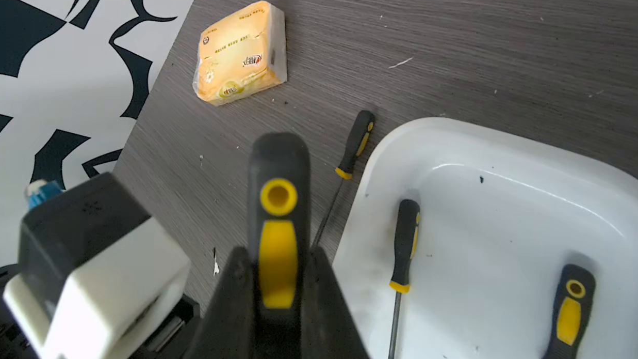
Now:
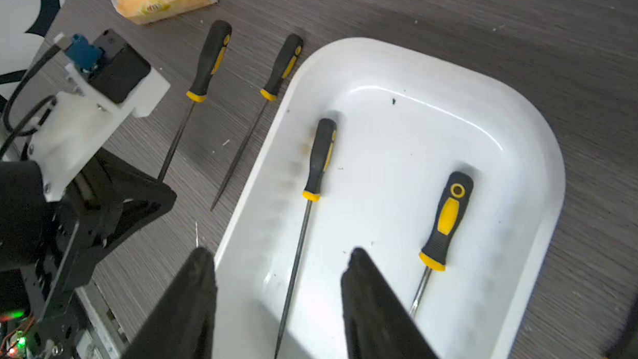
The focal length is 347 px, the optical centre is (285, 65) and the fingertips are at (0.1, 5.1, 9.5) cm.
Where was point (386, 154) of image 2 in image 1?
[481, 240]
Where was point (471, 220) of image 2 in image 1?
[599, 326]
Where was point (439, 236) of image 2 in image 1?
[561, 346]
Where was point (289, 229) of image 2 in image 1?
[378, 325]
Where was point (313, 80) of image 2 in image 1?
[391, 161]
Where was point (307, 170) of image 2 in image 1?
[392, 258]
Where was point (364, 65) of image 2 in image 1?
[444, 144]
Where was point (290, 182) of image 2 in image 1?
[374, 270]
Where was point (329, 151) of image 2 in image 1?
[415, 236]
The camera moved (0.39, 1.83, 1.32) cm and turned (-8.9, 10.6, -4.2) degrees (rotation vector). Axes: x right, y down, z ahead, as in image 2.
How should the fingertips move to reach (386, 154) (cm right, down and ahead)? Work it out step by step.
Match in image 1: (481, 240)
Lens distortion: small, but non-square pixels can throw off triangulation
Estimated depth ≈ 26.9 cm
Right of the camera ≈ 7.9 cm
Down from the camera ≈ 6.4 cm
From the fingertips = (right, down, depth) - fingertips = (7.9, 6.4, 26.9) - (0.1, 5.1, 9.5) = (7.8, 1.3, 17.4) cm
If I closed now, would that point be between the fingertips? no
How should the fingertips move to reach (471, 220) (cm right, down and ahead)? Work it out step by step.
Match in image 1: (599, 326)
Lens distortion: small, but non-square pixels can throw off triangulation
Estimated depth ≈ 23.4 cm
Right of the camera ≈ 12.6 cm
Down from the camera ≈ 9.8 cm
From the fingertips = (right, down, depth) - fingertips = (12.6, 9.8, 23.4) - (0.1, 5.1, 9.5) = (12.5, 4.7, 13.9) cm
If I closed now, would that point be between the fingertips? no
